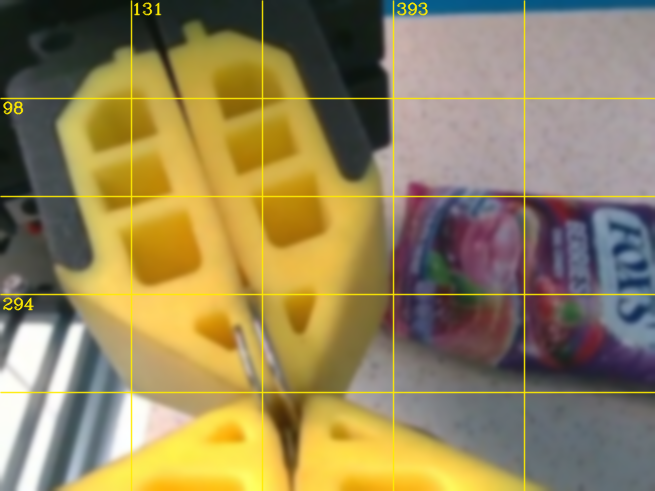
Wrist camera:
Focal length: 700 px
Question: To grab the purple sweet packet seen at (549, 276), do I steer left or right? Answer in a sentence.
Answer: To line up with the purple sweet packet seen at (549, 276), the gripper must shift right.

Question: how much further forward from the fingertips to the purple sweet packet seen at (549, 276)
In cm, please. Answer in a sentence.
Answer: Only counting the approach direction, the purple sweet packet seen at (549, 276) is forward of the fingertip plane by 23.8 centimeters.

